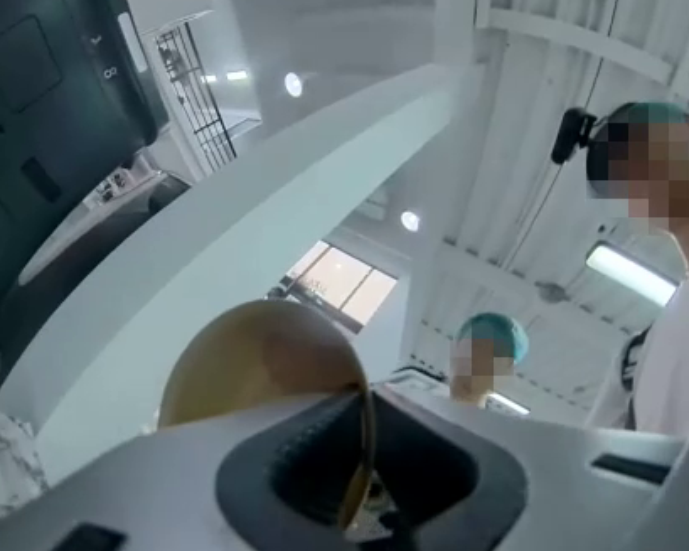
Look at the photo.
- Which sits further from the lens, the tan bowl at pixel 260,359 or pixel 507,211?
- Comparing how far pixel 507,211 and the tan bowl at pixel 260,359 are from the camera, the farther is pixel 507,211.
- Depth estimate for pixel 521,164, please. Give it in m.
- The camera is separated from pixel 521,164 by 1.3 metres.
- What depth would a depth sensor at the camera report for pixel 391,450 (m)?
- Relative to the camera, pixel 391,450 sits at a depth of 0.1 metres.
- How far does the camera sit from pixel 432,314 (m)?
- The camera sees pixel 432,314 at a depth of 3.3 metres.
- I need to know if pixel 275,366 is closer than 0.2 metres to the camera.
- yep
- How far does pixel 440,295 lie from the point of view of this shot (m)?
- Seen from the camera, pixel 440,295 lies at a depth of 2.9 metres.
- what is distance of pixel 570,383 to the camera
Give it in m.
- From the look of it, pixel 570,383 is 2.4 metres from the camera.
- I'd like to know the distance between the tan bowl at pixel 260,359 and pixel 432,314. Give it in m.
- The 3D distance between the tan bowl at pixel 260,359 and pixel 432,314 comes to 3.4 metres.
